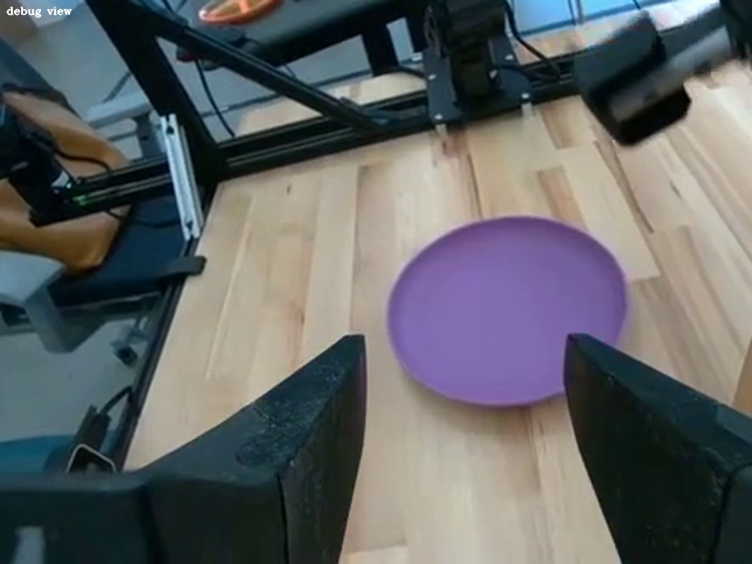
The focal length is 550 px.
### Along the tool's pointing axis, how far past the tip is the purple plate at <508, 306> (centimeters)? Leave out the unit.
33.7

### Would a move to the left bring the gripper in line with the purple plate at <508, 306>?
No

